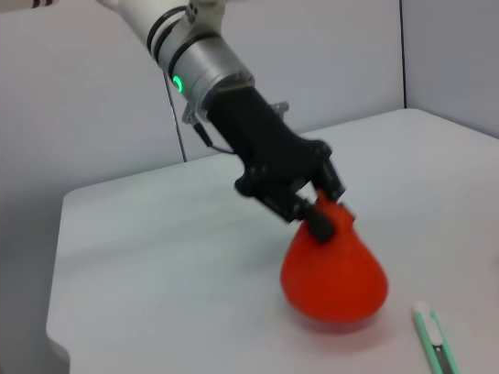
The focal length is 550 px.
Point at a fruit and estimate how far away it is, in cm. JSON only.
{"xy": [333, 271], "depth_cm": 41.4}
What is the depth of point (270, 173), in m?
0.41
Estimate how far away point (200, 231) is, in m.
0.65
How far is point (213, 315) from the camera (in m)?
0.49
